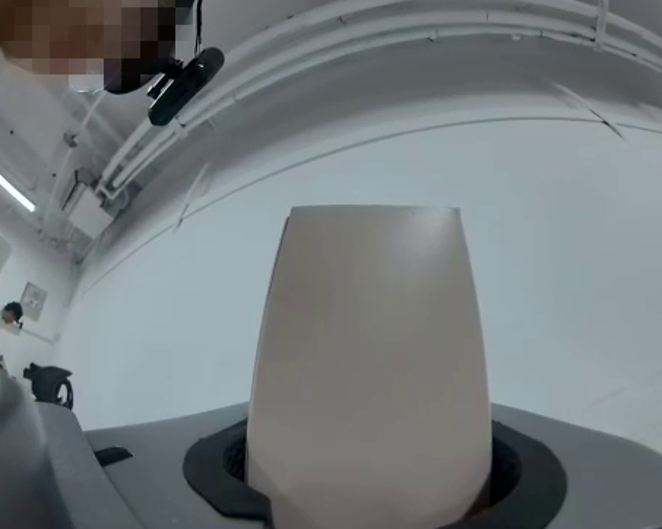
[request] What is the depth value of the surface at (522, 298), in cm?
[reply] About 37.3 centimeters.
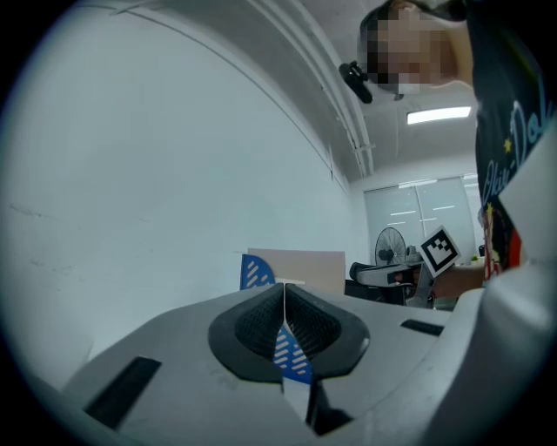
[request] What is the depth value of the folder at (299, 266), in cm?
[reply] About 29.3 centimeters.
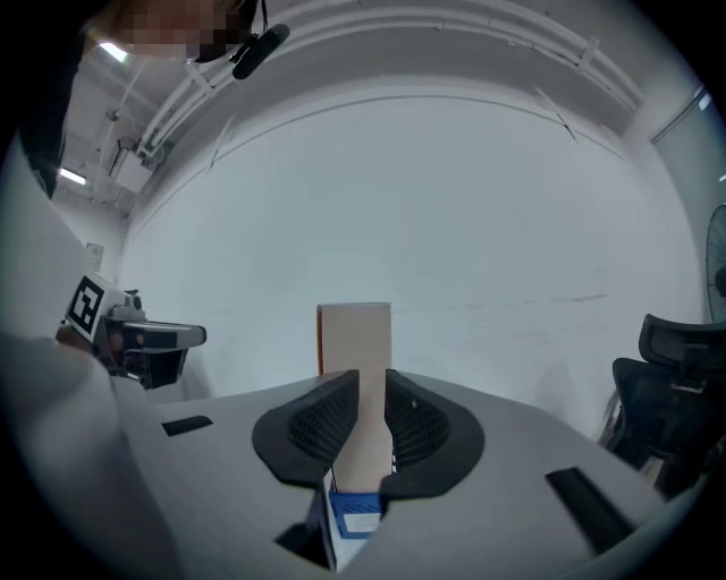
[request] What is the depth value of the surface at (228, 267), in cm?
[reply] About 67.0 centimeters.
